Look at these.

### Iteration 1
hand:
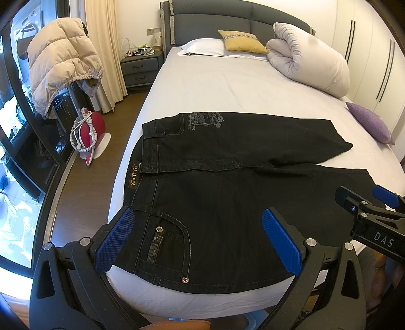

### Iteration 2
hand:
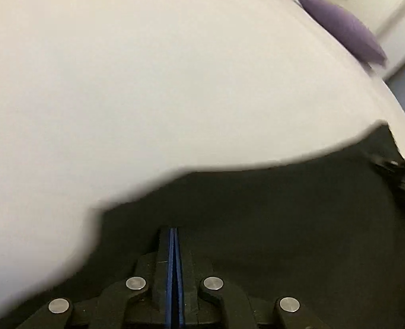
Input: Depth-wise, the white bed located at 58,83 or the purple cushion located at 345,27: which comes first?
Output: white bed
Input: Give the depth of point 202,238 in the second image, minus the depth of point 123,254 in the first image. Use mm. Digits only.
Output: -77
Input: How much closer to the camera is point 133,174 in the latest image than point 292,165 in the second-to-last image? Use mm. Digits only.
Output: 198
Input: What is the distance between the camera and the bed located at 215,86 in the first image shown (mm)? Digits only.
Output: 633
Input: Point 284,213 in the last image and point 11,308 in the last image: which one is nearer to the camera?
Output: point 11,308 in the last image
